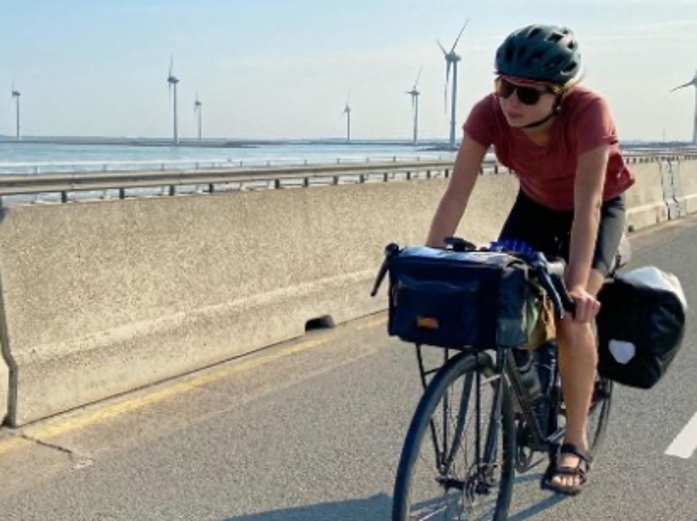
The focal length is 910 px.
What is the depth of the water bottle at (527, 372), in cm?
354.3
